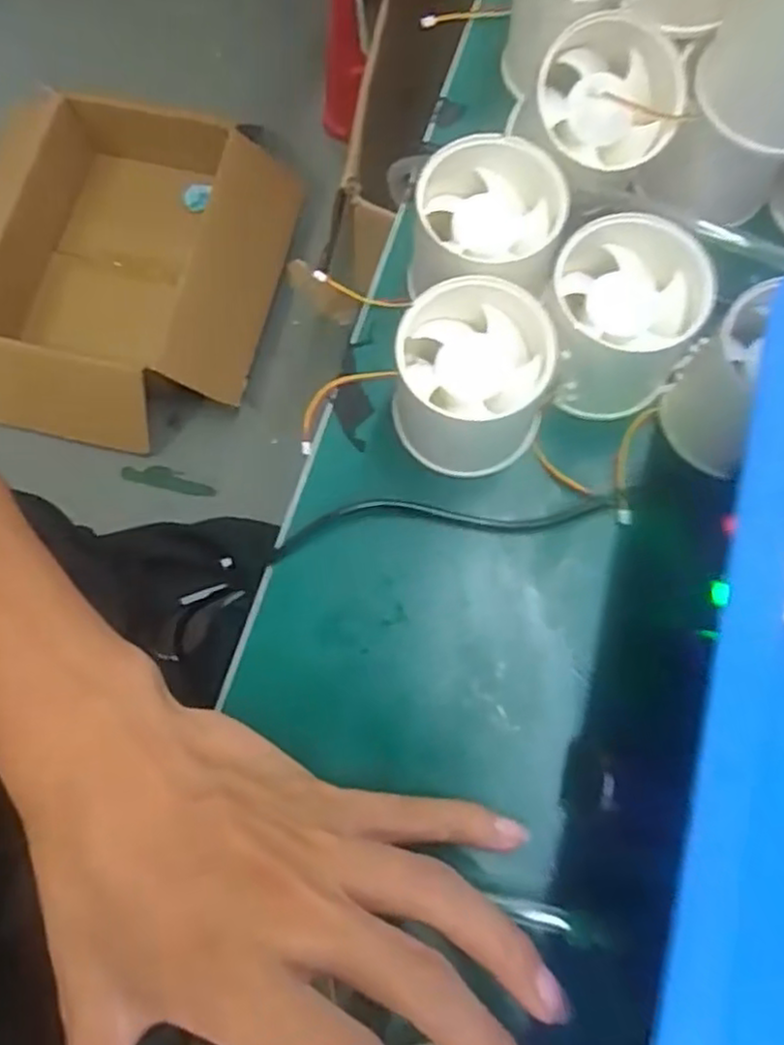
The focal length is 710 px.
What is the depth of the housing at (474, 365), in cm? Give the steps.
Opposite edges: (471, 275), (471, 478)
Physical size ≈ 7.3 cm
Apparent size = 478 − 275 = 203 px
Depth = focal length × physical size / apparent size = 710 × 7.3 / 203 = 25.5 cm
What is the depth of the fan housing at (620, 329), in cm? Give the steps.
Opposite edges: (629, 212), (629, 416)
Physical size ≈ 7.4 cm
Apparent size = 416 − 212 = 204 px
Depth = focal length × physical size / apparent size = 710 × 7.4 / 204 = 25.8 cm
